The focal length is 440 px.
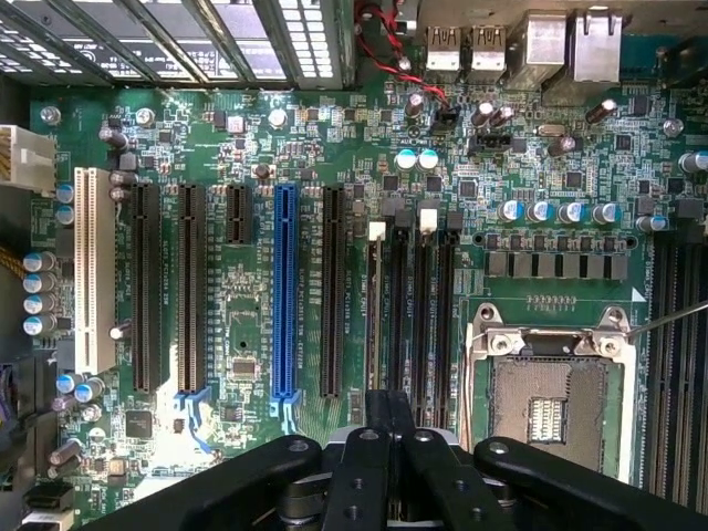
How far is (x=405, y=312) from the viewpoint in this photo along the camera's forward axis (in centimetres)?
19.0

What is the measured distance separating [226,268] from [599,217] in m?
0.16

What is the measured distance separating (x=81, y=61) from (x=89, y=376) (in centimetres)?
13.3

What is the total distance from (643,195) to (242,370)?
19.2cm

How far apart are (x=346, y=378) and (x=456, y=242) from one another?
7.7cm

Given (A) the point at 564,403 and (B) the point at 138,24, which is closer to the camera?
(B) the point at 138,24

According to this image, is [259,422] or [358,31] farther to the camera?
[259,422]

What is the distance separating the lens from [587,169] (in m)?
0.19

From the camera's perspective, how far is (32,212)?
0.629 ft

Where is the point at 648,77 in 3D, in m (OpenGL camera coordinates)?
(0.128, 0.083, -0.186)

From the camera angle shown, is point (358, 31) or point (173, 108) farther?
point (173, 108)

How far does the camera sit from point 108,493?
19.7 cm

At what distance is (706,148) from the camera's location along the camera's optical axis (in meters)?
0.19

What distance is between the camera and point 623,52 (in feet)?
0.58

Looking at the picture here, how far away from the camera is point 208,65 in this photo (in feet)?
0.57

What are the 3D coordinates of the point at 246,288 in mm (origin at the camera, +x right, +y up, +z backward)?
(-47, -8, -193)

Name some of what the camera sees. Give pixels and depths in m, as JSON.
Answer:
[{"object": "bare processor socket", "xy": [548, 403], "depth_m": 0.191}, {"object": "motherboard", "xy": [232, 277], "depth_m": 0.193}]

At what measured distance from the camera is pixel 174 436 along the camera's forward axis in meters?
0.20
